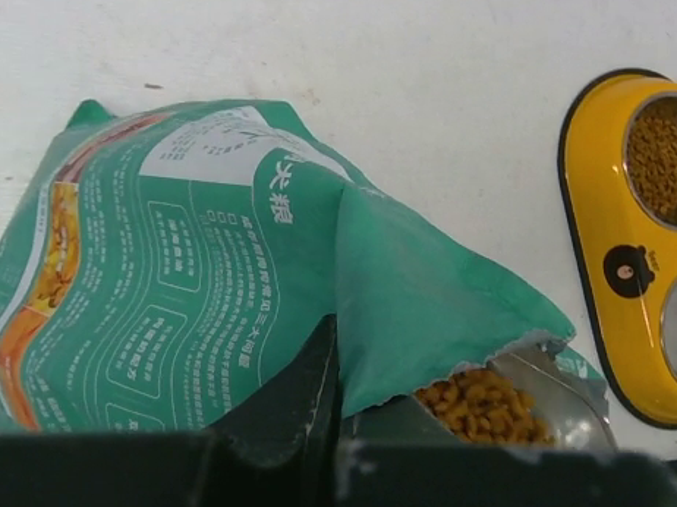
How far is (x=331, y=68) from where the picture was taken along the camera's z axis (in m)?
0.50

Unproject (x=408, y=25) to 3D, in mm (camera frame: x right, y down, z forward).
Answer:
(63, -206, 522)

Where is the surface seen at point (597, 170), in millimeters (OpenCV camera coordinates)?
(246, -79, 536)

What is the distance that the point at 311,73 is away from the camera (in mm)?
494

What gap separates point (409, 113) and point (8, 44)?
31.7 cm

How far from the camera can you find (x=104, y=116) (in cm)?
43.8

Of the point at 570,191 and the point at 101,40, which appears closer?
the point at 101,40

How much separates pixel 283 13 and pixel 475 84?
18.6 cm

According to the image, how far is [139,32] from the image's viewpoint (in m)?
0.46

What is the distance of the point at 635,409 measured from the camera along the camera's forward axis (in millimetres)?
560

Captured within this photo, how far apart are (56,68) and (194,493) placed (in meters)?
0.47

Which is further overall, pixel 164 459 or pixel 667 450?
pixel 667 450

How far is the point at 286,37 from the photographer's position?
0.49 m

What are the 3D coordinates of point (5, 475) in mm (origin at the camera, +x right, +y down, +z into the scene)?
(-19, 12, 33)

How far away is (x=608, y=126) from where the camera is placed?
536 millimetres

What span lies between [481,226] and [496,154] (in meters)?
0.07

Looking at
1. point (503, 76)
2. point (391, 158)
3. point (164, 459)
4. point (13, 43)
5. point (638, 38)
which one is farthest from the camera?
point (638, 38)

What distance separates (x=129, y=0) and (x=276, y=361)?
0.40 m

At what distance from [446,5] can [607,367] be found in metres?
0.38

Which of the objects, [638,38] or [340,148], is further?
[638,38]

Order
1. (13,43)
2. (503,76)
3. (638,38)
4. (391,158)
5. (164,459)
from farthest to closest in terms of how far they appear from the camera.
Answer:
(638,38) → (503,76) → (391,158) → (13,43) → (164,459)

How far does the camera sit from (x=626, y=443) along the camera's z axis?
56.1cm

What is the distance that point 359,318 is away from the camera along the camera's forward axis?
115mm
